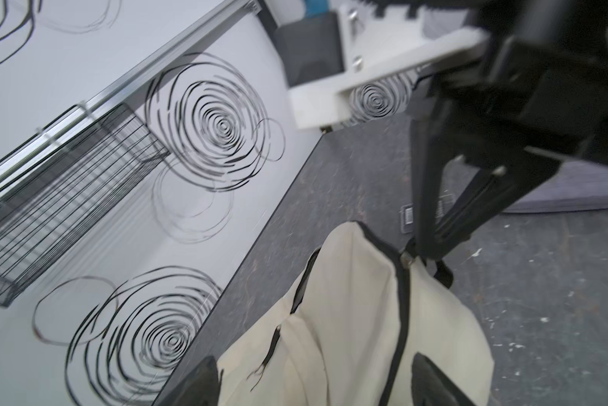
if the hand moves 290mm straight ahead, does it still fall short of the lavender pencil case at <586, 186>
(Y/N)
N
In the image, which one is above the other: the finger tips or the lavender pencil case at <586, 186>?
the lavender pencil case at <586, 186>
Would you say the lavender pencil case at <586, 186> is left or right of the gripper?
right
